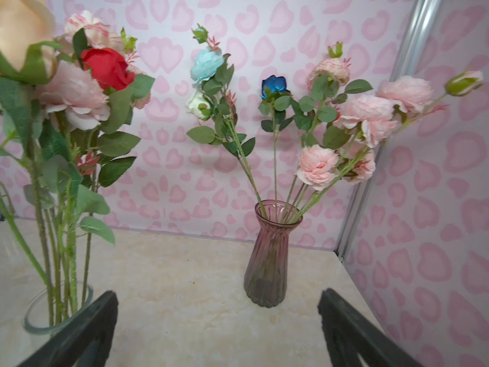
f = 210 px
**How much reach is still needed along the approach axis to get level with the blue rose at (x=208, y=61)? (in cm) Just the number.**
36.1

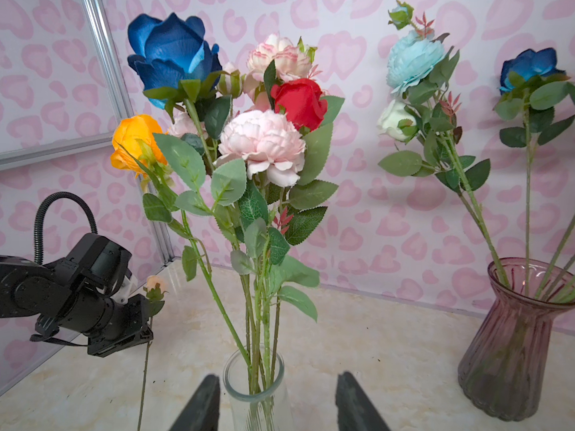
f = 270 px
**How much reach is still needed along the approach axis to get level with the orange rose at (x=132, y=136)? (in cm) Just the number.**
25.5

